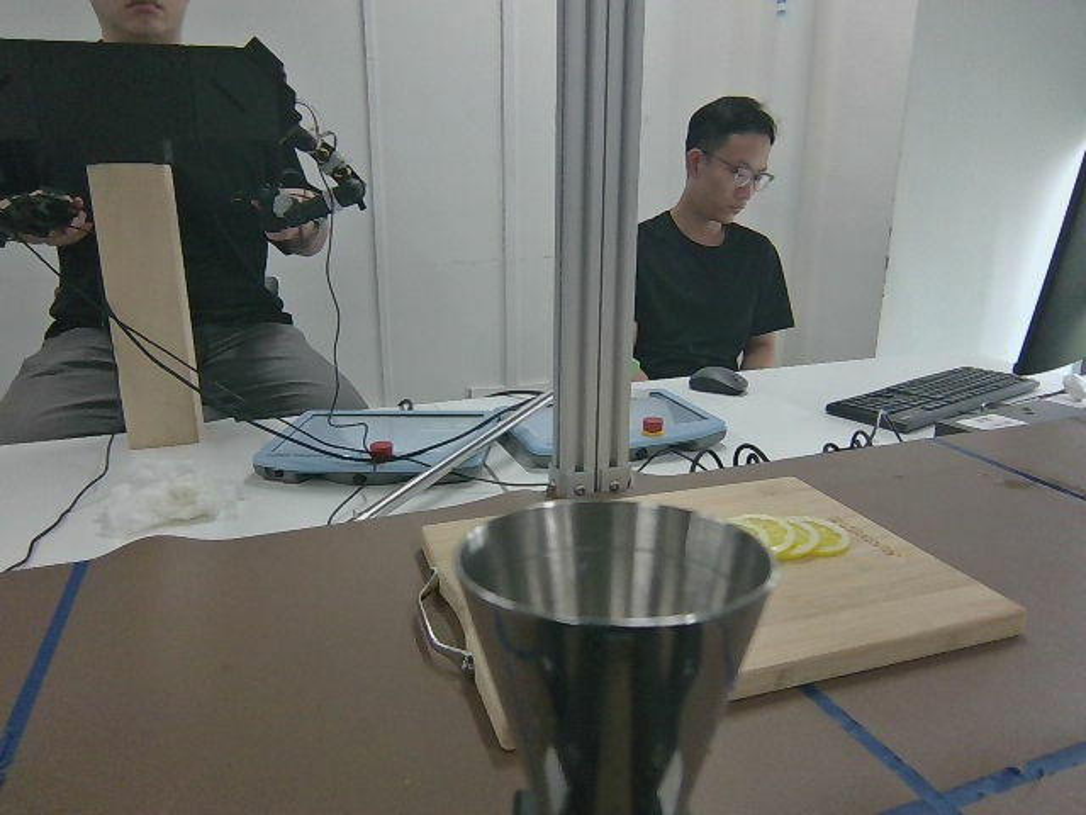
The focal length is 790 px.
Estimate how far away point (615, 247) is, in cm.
62.5
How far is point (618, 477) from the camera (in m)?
0.68
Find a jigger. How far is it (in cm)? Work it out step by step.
Pixel: (608, 700)
Endpoints: (486, 657), (742, 657)
Size in the image = 742 − 486 = 256 px
True size ≈ 3.6 cm
Depth = focal length × true size / size in the image = 790 × 3.6 / 256 = 11.1 cm
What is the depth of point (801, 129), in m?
2.52
